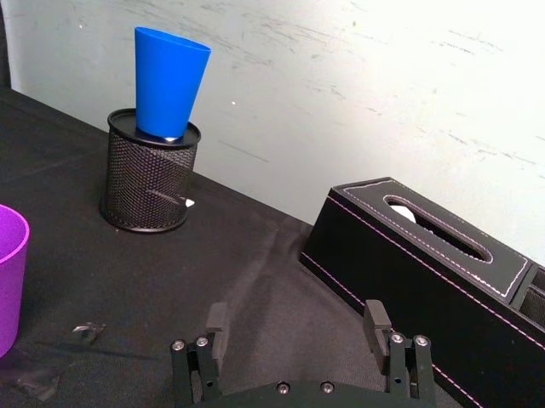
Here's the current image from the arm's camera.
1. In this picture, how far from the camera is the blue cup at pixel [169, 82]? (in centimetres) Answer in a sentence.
The distance from the camera to the blue cup at pixel [169, 82] is 27.1 cm.
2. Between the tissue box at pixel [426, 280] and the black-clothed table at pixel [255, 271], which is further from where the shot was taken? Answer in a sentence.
Between the black-clothed table at pixel [255, 271] and the tissue box at pixel [426, 280], the more distant from the lens is the black-clothed table.
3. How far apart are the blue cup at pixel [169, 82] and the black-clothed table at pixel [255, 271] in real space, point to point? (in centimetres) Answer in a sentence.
The Euclidean distance from the blue cup at pixel [169, 82] to the black-clothed table at pixel [255, 271] measures 18.9 cm.
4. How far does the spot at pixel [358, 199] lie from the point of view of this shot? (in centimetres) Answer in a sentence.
The camera is separated from the spot at pixel [358, 199] by 32.3 cm.
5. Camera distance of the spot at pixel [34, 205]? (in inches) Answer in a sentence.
Looking through the camera, the spot at pixel [34, 205] is about 12.4 in away.
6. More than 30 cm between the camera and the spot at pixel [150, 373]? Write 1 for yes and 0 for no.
0
